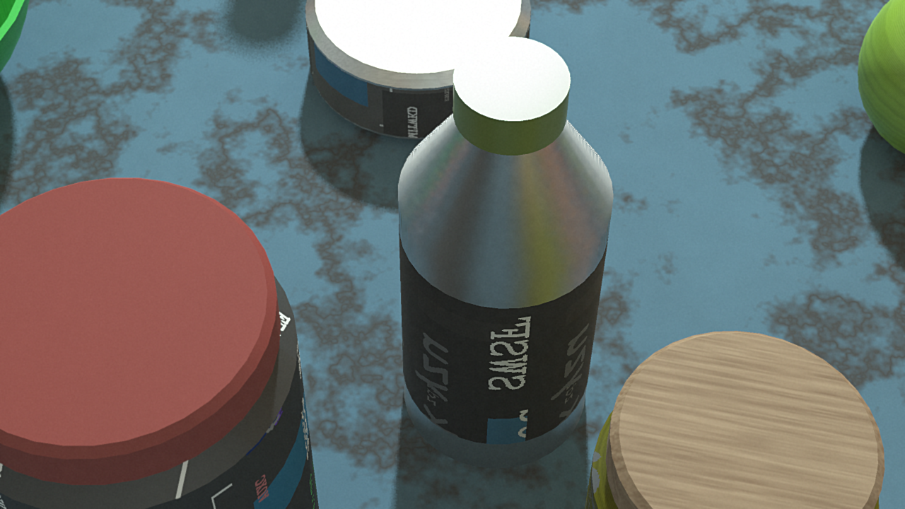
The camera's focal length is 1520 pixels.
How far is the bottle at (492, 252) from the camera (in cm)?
42.6
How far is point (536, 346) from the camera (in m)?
0.43
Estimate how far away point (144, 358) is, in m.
0.33
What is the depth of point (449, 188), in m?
0.40
